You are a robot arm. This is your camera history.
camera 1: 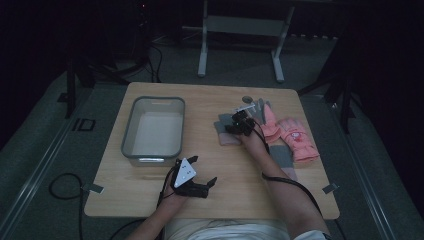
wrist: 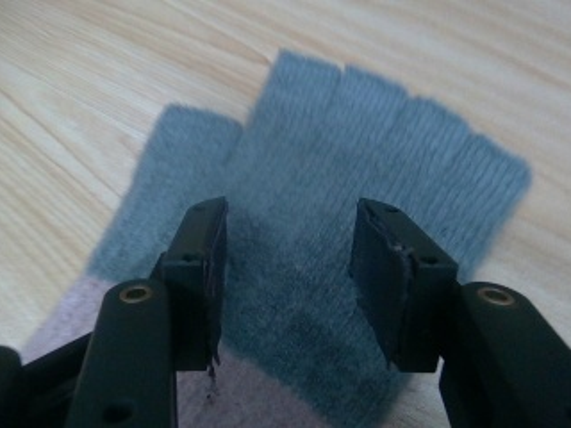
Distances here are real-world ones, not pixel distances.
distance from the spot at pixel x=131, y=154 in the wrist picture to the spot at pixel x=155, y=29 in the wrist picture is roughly 6.0cm
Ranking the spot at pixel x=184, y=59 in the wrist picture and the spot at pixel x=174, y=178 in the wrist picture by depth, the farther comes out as the spot at pixel x=184, y=59 in the wrist picture.
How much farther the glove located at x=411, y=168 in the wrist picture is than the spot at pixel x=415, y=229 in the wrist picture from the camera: 2.6cm.
